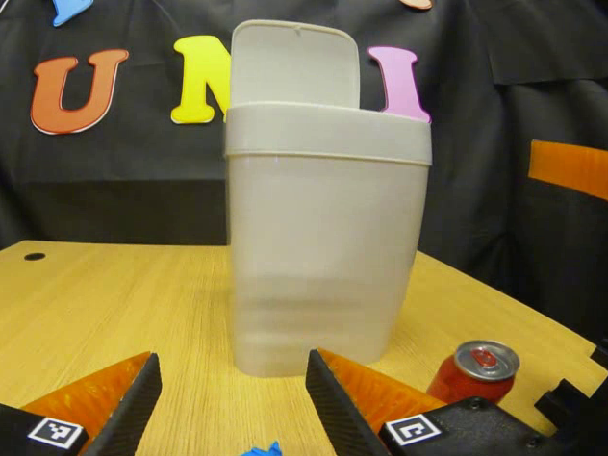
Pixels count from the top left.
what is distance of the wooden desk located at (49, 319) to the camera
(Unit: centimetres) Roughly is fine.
28
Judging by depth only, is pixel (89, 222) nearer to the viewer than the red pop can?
nope
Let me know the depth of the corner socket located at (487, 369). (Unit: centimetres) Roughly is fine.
not visible
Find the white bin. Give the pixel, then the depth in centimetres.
(326, 243), 25 centimetres
